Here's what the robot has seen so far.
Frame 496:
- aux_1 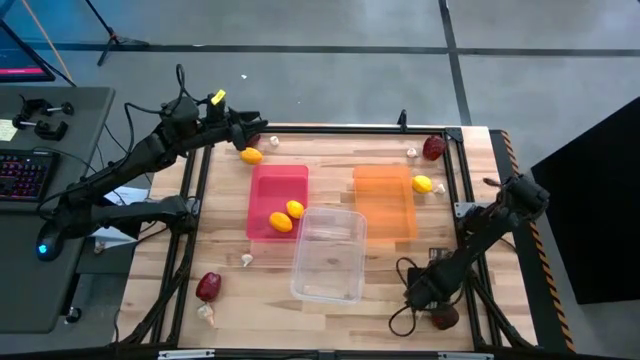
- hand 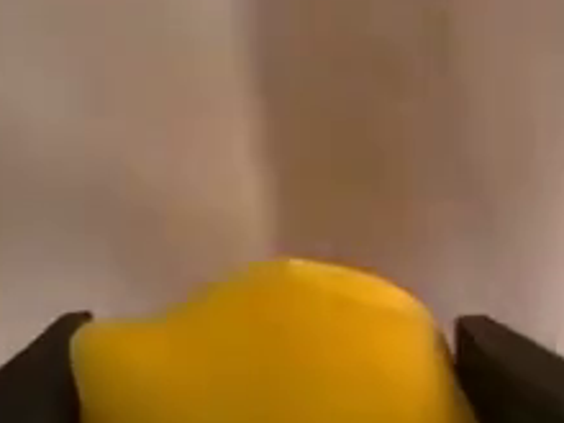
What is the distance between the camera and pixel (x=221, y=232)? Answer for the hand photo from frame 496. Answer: 5.1 in
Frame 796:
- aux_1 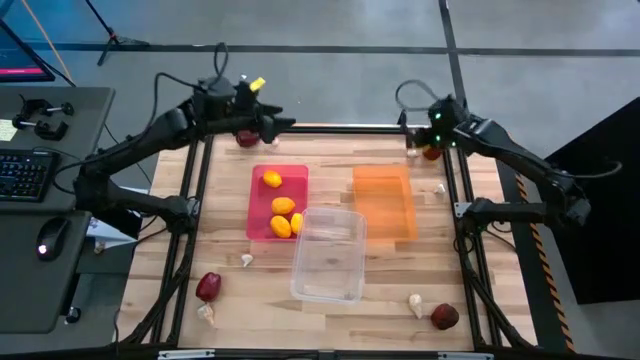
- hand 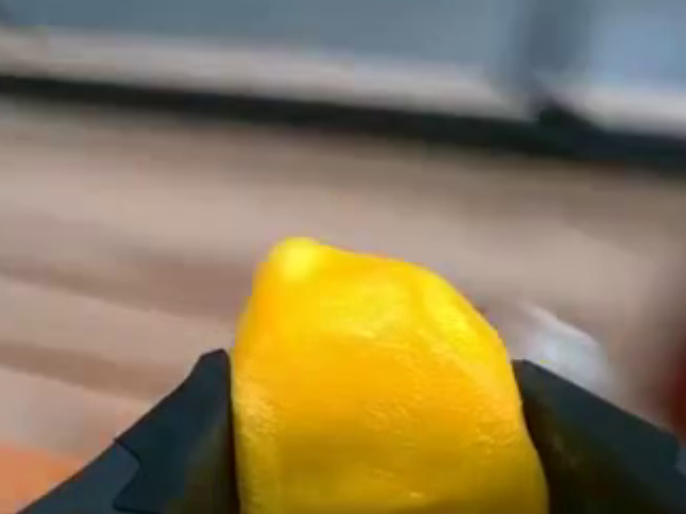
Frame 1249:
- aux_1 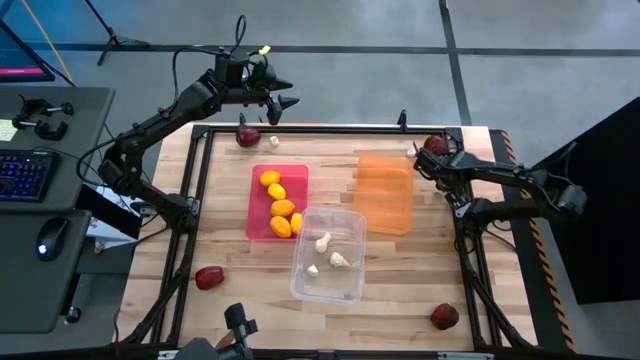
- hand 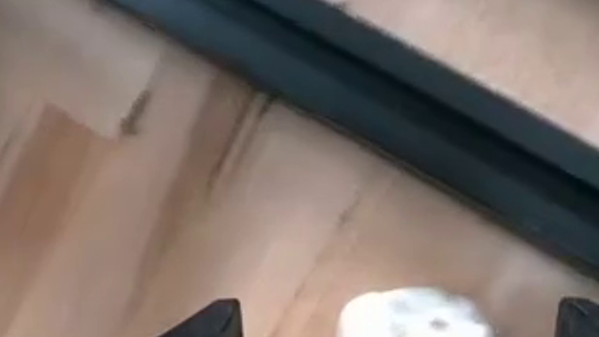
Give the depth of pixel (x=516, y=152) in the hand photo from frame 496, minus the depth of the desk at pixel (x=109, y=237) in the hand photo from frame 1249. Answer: -1.0 in
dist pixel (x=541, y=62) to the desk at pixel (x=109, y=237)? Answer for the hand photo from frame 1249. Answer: 4.1 in
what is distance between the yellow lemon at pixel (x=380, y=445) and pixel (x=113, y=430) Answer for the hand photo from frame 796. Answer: 10.5 in
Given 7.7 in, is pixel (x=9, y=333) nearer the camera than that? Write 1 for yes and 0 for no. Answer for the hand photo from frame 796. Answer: 0
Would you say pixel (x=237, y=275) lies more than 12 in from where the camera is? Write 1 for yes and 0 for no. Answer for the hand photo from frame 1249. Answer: 0
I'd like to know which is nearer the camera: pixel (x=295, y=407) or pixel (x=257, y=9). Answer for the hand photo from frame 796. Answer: pixel (x=295, y=407)
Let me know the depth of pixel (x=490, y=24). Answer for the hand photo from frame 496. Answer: 4.4 in
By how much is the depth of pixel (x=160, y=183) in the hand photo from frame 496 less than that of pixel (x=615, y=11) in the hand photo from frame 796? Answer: 8.2 in
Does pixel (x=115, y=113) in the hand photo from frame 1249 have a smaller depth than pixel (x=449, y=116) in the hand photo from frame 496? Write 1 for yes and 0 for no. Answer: 0
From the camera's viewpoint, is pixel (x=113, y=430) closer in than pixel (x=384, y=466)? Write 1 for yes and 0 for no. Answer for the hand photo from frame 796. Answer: 0
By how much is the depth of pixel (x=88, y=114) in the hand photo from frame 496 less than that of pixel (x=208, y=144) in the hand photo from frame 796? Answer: 9.3 in
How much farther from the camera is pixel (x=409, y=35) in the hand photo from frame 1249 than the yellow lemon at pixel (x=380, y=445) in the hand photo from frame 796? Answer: 2.2 in
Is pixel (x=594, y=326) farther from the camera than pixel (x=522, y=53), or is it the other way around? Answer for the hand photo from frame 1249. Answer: pixel (x=522, y=53)
